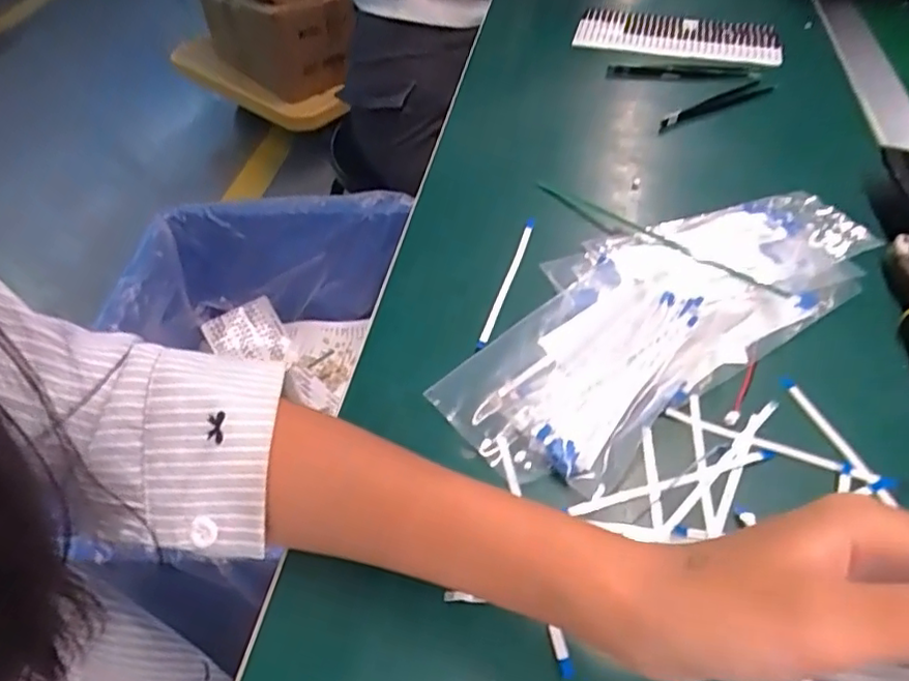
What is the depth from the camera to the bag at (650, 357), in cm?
37.4
